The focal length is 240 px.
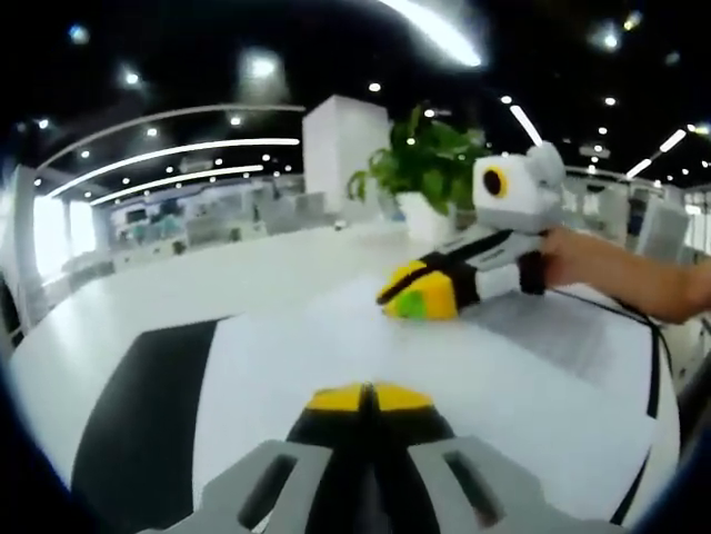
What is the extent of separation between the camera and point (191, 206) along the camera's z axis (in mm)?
3792

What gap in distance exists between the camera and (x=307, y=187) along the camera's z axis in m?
3.615

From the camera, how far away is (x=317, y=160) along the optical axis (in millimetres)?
3279

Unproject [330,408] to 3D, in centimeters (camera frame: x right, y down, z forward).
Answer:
(-1.3, 5.1, 7.9)

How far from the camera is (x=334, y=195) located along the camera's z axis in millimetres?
3169

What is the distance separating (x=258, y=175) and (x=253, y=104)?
1839 mm

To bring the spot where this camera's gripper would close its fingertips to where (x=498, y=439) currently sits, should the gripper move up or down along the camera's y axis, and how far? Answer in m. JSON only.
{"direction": "down", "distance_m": 0.031}

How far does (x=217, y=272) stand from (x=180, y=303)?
16.9 centimetres

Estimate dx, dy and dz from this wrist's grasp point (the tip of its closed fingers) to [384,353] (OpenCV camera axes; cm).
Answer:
(1.7, 0.8, 4.4)

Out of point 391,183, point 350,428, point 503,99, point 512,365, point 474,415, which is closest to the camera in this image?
point 350,428

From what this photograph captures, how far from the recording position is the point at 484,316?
0.672ft

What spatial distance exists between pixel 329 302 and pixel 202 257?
0.583 meters

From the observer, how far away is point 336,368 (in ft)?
0.502

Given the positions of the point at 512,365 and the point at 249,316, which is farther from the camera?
the point at 249,316

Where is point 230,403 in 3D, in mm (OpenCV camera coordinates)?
(-83, 80, 115)

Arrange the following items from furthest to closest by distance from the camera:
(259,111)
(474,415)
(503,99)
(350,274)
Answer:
1. (259,111)
2. (503,99)
3. (350,274)
4. (474,415)

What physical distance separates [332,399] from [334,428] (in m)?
0.019

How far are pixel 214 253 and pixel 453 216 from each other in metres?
0.719

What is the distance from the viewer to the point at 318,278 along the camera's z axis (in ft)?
1.151

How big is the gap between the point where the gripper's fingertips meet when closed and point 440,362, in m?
0.061

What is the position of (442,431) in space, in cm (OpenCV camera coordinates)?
(2.5, 5.1, 6.2)

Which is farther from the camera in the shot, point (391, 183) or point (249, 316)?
point (391, 183)

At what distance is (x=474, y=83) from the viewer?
7.986 feet

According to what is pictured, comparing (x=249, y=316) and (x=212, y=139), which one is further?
(x=212, y=139)

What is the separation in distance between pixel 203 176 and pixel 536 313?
17.752 feet

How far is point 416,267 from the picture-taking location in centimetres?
18.8

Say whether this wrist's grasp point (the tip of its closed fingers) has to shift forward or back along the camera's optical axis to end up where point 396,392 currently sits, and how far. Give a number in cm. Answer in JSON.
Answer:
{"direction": "back", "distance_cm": 3.1}
